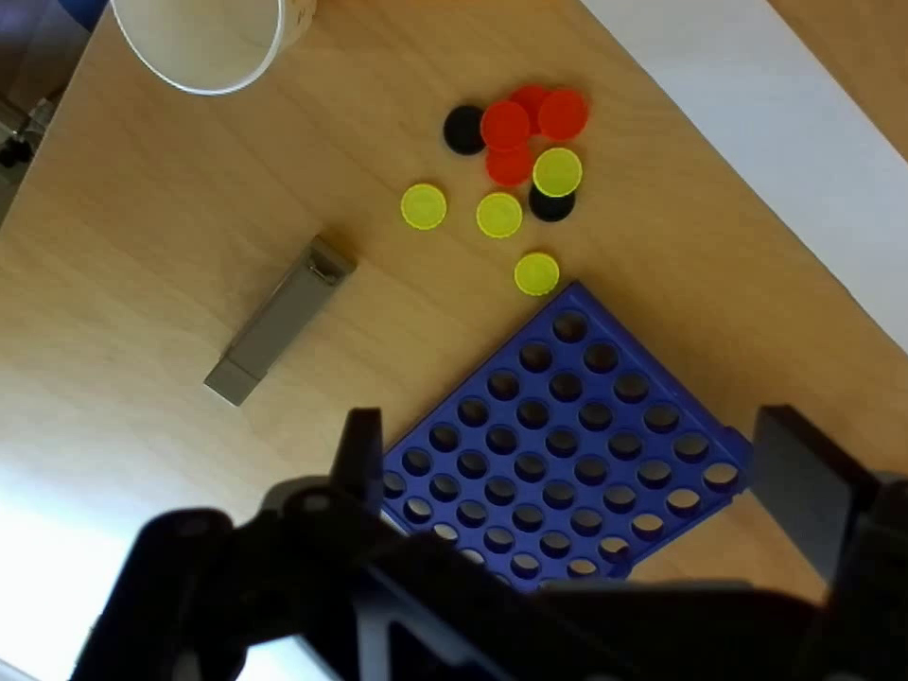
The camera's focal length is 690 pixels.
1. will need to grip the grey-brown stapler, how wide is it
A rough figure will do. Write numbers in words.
four centimetres
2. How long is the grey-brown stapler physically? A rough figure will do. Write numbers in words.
fourteen centimetres
